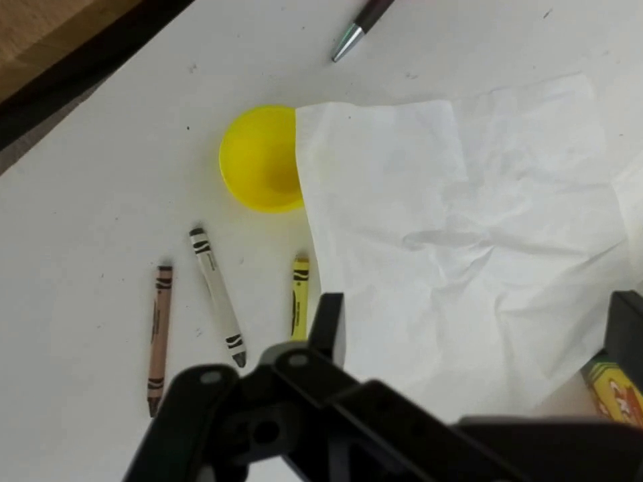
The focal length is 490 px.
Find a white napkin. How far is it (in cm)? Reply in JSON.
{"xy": [463, 201], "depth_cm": 30.0}
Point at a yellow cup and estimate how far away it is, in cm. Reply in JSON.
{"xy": [258, 161], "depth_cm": 29.4}
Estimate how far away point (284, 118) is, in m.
0.277
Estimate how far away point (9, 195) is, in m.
0.308
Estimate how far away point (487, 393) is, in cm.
29.5
